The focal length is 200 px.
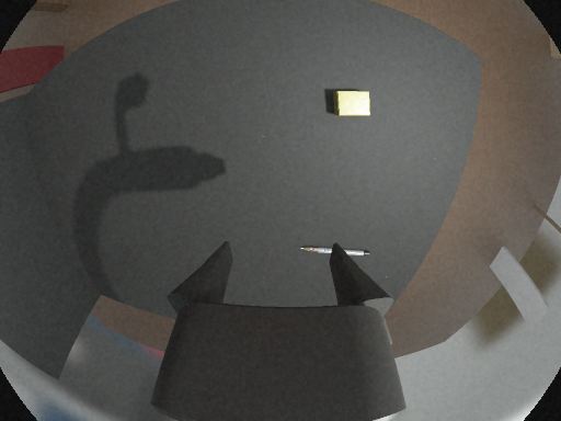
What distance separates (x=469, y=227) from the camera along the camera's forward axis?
4.068ft

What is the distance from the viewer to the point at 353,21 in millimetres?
155

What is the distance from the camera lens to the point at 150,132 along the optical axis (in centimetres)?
23.2

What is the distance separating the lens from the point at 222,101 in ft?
0.709

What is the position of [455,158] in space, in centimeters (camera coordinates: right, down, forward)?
(29.4, -8.8, 23.7)

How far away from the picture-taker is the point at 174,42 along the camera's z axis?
0.549ft

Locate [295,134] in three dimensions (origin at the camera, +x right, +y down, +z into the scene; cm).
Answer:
(1.9, -9.6, 23.8)

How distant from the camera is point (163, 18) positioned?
0.144 m

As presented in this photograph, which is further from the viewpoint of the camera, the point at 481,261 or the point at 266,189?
the point at 481,261

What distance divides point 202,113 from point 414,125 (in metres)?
0.290

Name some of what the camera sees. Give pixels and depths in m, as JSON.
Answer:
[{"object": "pen", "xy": [328, 250], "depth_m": 0.327}, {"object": "block", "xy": [351, 103], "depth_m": 0.196}]

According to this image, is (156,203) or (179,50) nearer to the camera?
(179,50)

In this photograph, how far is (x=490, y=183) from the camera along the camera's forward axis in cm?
100.7

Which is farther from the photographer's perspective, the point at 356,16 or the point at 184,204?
the point at 184,204

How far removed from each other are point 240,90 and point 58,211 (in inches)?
23.82

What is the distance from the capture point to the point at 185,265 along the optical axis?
37.1cm

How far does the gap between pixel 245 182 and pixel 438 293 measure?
2690mm

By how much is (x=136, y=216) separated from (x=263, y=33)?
14.28 inches
